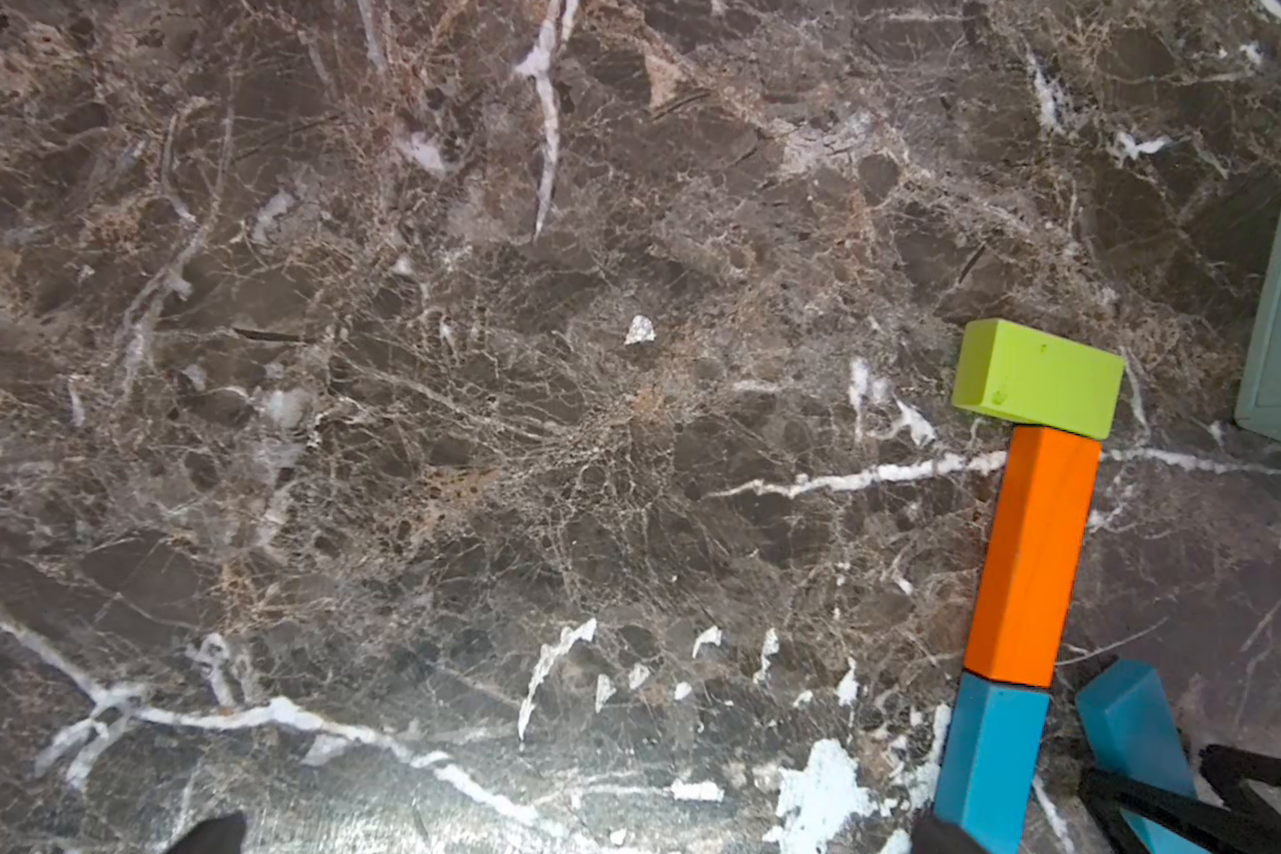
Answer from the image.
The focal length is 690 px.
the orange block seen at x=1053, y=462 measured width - 3.3 cm
